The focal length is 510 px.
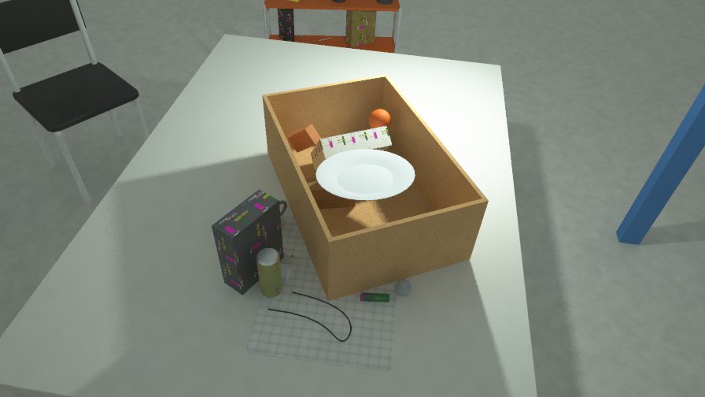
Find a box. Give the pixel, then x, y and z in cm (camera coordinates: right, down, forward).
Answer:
[351, 143], at (-0.3, -15.7, 145.2)

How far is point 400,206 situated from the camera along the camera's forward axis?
1480 mm

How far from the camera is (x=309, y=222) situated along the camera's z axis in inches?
48.72

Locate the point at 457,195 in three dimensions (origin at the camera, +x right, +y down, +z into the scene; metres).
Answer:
(0.273, -0.007, 1.315)

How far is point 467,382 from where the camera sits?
1105 millimetres

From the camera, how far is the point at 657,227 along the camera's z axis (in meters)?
2.56

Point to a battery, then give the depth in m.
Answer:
(374, 297), 1.229 m

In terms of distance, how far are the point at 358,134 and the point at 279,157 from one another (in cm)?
23.6

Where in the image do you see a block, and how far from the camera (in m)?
(304, 138), 1.426 m

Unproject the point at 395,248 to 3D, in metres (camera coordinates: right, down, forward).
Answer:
(0.101, 0.118, 1.191)

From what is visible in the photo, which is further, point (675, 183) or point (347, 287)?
point (675, 183)

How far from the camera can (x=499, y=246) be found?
1.39 meters

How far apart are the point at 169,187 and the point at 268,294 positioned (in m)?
0.52

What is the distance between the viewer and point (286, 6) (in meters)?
2.58

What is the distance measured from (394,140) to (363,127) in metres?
0.13

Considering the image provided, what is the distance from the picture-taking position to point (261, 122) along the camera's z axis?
5.765ft

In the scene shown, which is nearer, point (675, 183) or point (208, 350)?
point (208, 350)

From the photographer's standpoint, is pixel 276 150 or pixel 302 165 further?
pixel 302 165

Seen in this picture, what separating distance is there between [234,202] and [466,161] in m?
0.75

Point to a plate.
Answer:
(365, 174)

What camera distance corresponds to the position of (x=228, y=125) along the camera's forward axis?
5.697 feet
